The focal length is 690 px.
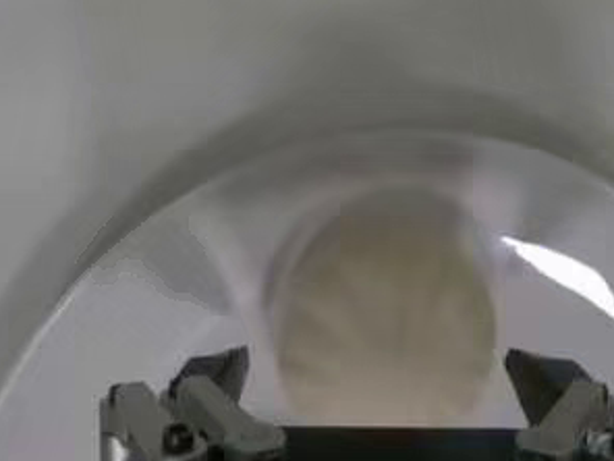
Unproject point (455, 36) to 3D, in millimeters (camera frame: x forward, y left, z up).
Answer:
(273, -60, 79)

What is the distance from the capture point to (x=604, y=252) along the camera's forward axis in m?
0.277

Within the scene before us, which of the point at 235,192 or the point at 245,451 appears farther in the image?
the point at 235,192

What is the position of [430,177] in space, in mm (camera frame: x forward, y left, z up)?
(265, -48, 21)

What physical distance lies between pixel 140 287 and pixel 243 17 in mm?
109

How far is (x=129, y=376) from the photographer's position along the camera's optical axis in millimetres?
249

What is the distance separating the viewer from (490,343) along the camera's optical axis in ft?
0.900

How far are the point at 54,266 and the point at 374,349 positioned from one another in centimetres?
12.4

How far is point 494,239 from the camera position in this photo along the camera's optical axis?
27.4 centimetres

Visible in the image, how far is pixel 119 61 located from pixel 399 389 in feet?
0.541

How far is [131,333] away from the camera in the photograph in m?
0.246

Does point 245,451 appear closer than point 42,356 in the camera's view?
Yes

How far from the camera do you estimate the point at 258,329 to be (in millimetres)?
261

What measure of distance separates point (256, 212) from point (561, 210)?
0.405 feet

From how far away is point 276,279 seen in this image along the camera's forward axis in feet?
0.851

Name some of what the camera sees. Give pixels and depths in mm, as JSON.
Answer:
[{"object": "baozi", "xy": [384, 316], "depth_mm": 267}]

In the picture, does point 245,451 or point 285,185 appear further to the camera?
point 285,185

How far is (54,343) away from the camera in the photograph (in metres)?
0.237
